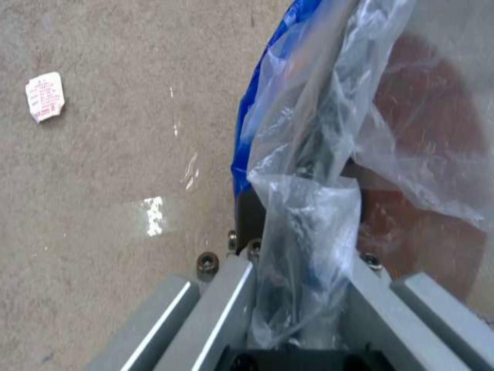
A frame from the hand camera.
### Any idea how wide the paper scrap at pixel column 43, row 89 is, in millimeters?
47 mm

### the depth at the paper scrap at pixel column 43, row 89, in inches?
13.8 in

